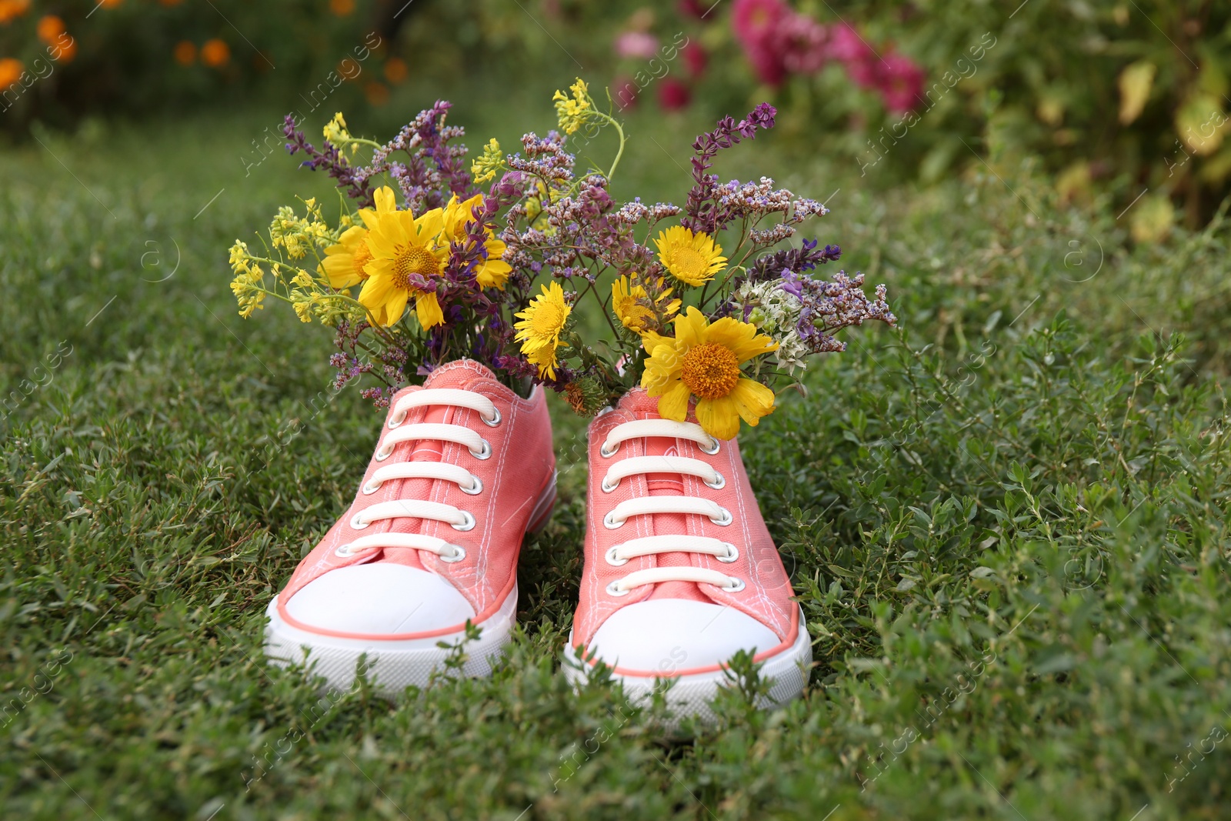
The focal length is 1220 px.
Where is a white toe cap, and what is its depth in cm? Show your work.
Location: (676, 635)
Edge pixels: (590, 642), (772, 630)
Span in pixels = √((772 - 590)² + (642 - 630)²) = 182 px
True span ≈ 6.9 cm
Depth = focal length · true span / span in pixels = 1220 · 6.9 / 182 = 46.3 cm
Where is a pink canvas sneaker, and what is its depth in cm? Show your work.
Location: (425, 538)
Edge pixels: (329, 683), (535, 388)
Span in pixels = √((535 - 329)² + (683 - 388)²) = 360 px
True span ≈ 14.9 cm
Depth = focal length · true span / span in pixels = 1220 · 14.9 / 360 = 50.5 cm
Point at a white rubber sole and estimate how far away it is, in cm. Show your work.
Location: (385, 655)
Edge pixels: (268, 655), (504, 648)
Span in pixels = √((504 - 268)² + (655 - 648)²) = 236 px
True span ≈ 8.9 cm
Depth = focal length · true span / span in pixels = 1220 · 8.9 / 236 = 46.0 cm
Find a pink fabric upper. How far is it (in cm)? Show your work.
Location: (488, 507)
Edge pixels: (318, 630), (545, 399)
Span in pixels = √((545 - 318)² + (630 - 399)²) = 324 px
True span ≈ 14.0 cm
Depth = focal length · true span / span in pixels = 1220 · 14.0 / 324 = 52.7 cm
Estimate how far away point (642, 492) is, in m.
0.514
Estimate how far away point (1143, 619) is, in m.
0.428
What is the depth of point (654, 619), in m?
0.464
